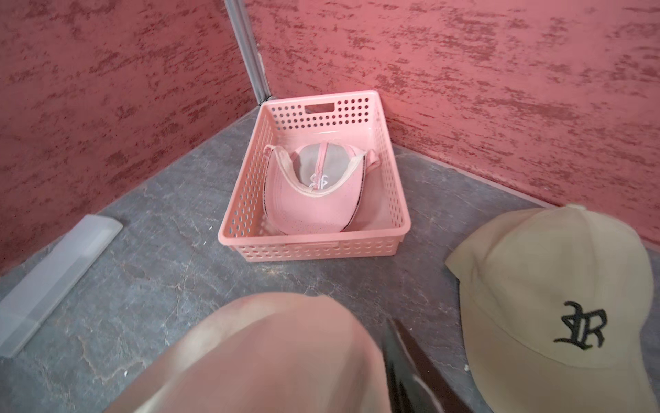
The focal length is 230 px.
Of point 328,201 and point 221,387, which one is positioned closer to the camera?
point 221,387

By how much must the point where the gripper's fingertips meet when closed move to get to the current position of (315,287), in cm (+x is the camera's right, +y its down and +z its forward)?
(-1.5, 6.6, 24.5)

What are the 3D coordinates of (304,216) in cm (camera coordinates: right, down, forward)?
(-3.7, 2.3, 39.5)

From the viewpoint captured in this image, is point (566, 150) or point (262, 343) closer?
point (262, 343)

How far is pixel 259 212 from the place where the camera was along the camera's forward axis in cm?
43.0

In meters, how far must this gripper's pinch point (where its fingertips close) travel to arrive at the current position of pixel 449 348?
0.261

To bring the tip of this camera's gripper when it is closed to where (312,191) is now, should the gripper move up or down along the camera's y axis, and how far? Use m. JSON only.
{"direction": "up", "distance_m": 0.068}

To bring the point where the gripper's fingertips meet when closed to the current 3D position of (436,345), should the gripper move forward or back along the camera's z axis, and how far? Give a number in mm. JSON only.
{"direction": "forward", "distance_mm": 186}

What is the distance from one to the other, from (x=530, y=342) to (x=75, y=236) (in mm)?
697

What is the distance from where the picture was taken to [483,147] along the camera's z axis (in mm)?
418

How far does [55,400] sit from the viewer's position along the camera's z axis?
29.0 centimetres

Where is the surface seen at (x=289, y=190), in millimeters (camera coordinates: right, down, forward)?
(-63, -19, 407)

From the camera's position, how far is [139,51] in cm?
48.7

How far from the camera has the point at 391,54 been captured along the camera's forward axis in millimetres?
423

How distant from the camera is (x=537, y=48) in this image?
11.69 inches

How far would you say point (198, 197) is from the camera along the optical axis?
1.569ft

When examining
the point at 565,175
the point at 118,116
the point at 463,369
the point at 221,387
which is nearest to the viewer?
the point at 221,387

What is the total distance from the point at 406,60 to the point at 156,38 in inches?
20.73

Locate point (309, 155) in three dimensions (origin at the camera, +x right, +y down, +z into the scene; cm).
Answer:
(-3.2, -8.5, 45.3)

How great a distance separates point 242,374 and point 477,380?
0.297m

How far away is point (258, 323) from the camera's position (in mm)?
103

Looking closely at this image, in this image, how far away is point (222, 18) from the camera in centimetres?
58.1

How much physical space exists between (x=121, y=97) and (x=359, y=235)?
22.73 inches

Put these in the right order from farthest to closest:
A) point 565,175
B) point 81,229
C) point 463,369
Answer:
point 81,229 > point 565,175 > point 463,369

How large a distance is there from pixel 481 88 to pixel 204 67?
0.622m

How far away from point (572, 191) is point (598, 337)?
0.246 meters
